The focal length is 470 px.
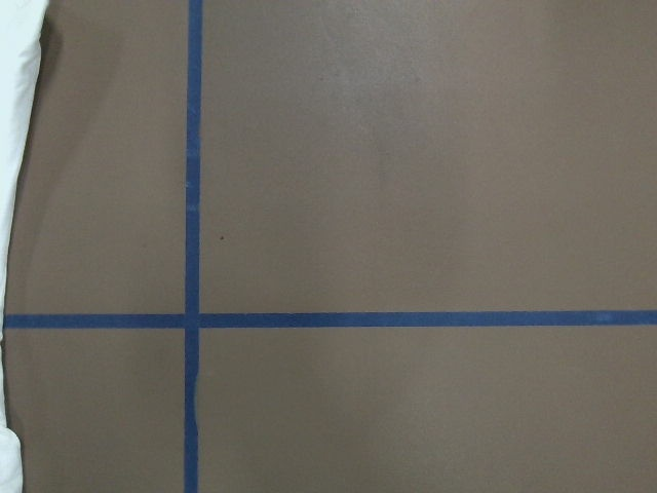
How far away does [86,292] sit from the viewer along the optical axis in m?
0.330

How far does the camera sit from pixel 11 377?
0.329 metres

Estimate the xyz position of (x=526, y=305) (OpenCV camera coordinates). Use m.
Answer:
(0.134, 0.041, 0.323)

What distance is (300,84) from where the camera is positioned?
331 millimetres

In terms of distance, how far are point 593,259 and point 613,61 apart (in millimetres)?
138

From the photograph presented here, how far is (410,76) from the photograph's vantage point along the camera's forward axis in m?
0.330

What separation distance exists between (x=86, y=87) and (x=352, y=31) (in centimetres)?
19.1

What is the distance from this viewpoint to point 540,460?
12.62 inches

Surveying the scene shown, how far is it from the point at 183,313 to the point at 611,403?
11.74 inches

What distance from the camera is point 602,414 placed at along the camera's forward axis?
32.1 cm

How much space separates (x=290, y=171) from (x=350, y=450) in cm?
19.6

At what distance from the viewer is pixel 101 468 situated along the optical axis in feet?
1.070

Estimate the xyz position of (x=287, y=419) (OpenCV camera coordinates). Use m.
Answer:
(-0.029, 0.119, 0.325)

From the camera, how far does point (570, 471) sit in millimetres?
320

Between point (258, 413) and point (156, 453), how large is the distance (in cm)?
7.5

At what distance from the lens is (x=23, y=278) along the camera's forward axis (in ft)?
1.086

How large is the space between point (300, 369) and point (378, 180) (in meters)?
0.141

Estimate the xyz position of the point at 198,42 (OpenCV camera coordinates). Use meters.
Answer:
(-0.092, -0.142, 0.334)
